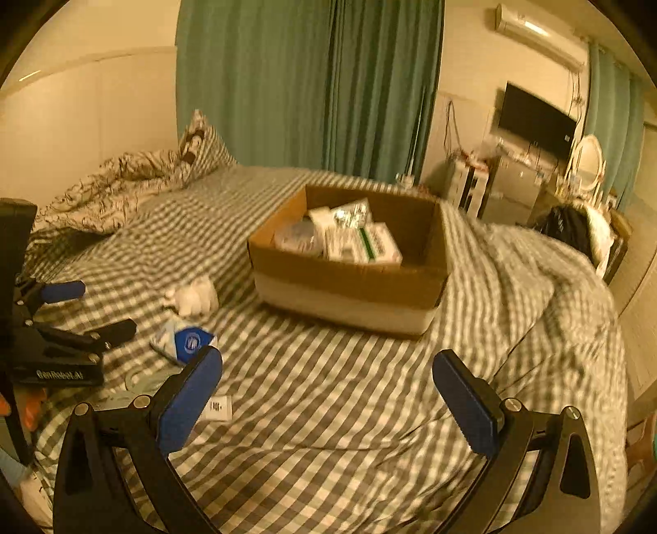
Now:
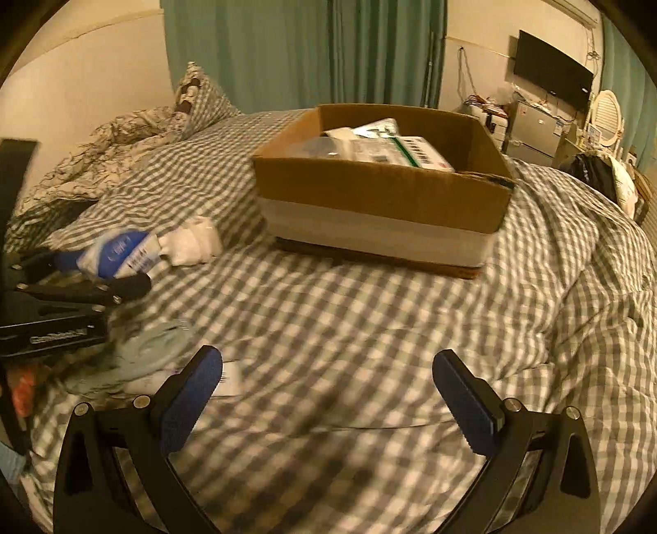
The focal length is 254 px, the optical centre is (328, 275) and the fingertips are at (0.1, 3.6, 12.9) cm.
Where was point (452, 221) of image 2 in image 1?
[397, 301]
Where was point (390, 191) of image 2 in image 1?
[350, 280]
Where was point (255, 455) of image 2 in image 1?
[244, 460]
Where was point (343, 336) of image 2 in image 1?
[310, 382]
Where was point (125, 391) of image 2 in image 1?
[123, 404]
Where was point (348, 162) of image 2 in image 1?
[319, 259]
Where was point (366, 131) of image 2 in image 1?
[343, 213]
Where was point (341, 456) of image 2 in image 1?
[305, 465]
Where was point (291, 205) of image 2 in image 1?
[276, 281]
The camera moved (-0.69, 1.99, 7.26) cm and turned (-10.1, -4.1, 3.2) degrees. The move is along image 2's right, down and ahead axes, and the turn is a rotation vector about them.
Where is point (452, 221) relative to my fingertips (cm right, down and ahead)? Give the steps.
In image 1: (397, 301)
Lens distortion: too large to triangulate
Depth by eye ≈ 17.6 cm
Right of the camera ≈ 9.6 cm
Down from the camera ≈ -4.2 cm
Offset = (right, down, depth) - fingertips = (9.6, -4.2, 17.6) - (0.1, 3.6, 12.9) = (9.5, -7.8, 4.7) cm
Between the fingers? no
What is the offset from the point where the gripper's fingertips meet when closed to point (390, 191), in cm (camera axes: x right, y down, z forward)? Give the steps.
In image 1: (350, 280)
Lens distortion: too large to triangulate
Depth by eye ≈ 17.4 cm
Right of the camera ≈ 4.6 cm
Down from the camera ≈ -6.1 cm
Offset = (right, down, depth) - fingertips = (4.6, -6.1, 17.4) - (0.1, 3.6, 12.9) = (4.5, -9.7, 4.5) cm
Between the fingers? no
